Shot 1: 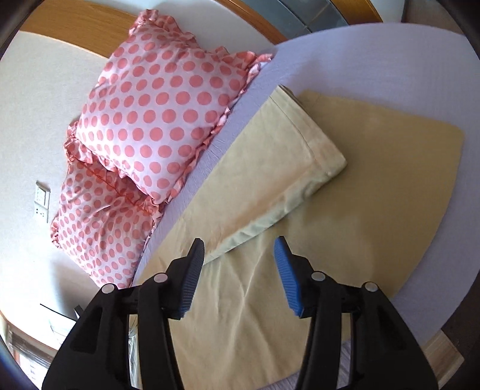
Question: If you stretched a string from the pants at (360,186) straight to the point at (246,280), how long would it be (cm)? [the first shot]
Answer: About 11.4 cm

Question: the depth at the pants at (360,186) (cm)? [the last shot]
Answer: About 10.3 cm

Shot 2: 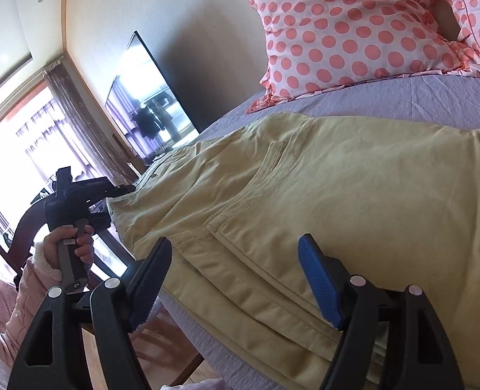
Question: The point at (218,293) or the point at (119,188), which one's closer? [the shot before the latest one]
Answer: The point at (218,293)

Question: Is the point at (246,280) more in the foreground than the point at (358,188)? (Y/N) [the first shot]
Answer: N

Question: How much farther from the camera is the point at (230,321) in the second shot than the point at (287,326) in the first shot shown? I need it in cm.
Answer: 2.2 cm

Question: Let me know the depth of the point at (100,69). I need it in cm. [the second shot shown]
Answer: About 156.6 cm

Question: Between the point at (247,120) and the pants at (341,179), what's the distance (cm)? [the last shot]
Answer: About 34.7 cm

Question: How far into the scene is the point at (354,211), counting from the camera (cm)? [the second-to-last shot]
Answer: About 10.0 cm

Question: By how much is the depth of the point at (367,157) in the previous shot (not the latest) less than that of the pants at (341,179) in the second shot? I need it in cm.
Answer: 5.3 cm

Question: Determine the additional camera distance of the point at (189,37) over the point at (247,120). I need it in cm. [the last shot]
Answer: About 25.6 cm

